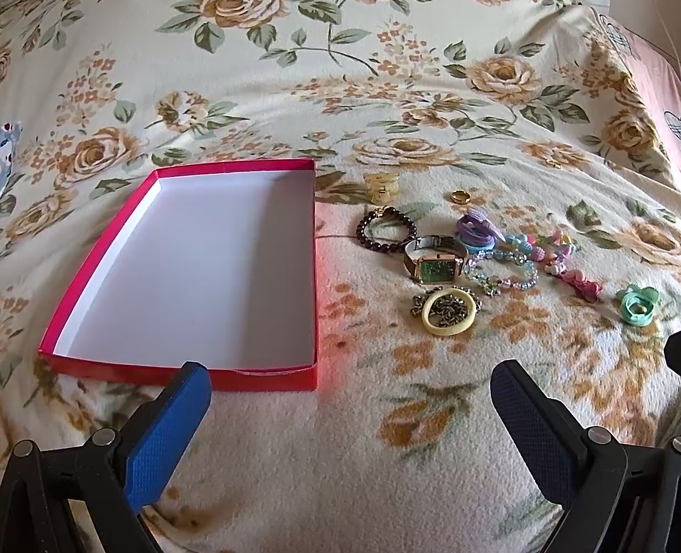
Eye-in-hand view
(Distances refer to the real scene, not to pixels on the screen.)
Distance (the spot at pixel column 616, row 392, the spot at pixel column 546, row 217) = 22.5cm
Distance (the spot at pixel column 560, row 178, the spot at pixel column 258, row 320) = 42.7cm
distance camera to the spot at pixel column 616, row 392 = 17.0cm
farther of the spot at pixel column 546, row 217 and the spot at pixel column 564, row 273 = The spot at pixel column 546, row 217
